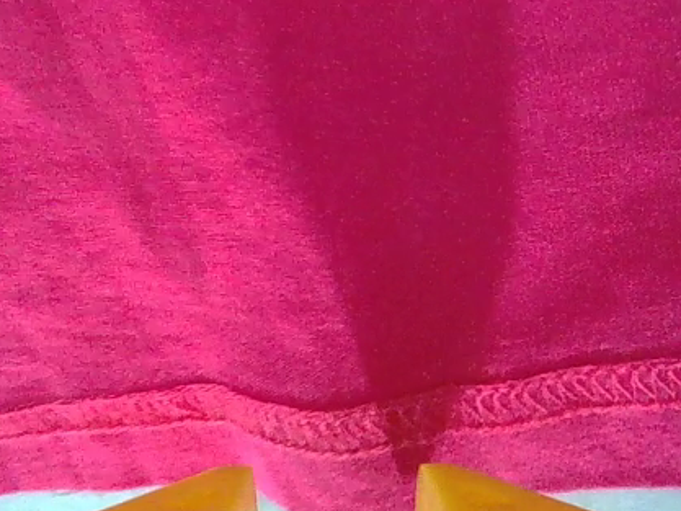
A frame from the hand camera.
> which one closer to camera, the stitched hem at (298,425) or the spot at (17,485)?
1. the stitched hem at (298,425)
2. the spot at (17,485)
1
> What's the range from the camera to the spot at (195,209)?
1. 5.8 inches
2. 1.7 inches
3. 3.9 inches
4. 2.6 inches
3
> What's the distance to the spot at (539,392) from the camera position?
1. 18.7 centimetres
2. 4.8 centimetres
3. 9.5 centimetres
3
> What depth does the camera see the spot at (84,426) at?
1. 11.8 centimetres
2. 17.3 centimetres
1
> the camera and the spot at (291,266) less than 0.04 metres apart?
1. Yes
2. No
2
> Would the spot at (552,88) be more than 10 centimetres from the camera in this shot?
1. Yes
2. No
2
